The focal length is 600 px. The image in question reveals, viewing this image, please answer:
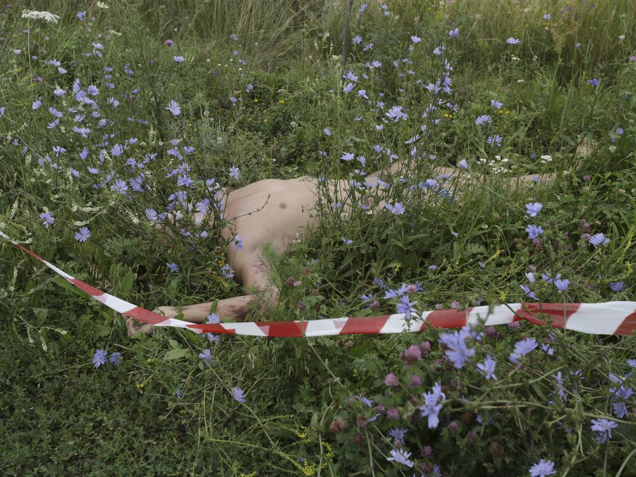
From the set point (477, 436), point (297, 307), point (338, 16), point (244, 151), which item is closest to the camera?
point (477, 436)

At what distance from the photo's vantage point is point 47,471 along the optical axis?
198 cm

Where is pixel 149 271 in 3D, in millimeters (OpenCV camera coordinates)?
(-752, 148, 2685)

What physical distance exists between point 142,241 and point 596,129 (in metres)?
2.58

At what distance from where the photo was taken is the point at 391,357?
206cm

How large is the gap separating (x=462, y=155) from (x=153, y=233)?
183 cm

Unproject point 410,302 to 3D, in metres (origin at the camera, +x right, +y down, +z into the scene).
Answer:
(0.25, 0.18, 1.66)

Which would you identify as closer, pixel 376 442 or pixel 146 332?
pixel 376 442

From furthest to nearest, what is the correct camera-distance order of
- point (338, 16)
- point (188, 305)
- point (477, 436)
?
point (338, 16), point (188, 305), point (477, 436)

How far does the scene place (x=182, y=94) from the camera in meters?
4.16

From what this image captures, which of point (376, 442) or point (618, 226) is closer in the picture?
point (376, 442)

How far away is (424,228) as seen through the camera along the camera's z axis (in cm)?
272

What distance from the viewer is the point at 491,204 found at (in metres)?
2.84

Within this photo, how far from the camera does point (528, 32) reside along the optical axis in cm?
468

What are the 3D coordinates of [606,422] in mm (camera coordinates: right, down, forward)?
(738, 472, 1544)

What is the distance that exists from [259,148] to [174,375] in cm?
186

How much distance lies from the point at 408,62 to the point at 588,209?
1410mm

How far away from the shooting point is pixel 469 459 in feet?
5.66

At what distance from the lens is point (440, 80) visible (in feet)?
8.69

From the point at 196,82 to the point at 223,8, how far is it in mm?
1566

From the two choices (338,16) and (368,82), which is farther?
(338,16)

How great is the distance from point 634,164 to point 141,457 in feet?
8.09

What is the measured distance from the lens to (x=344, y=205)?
113 inches
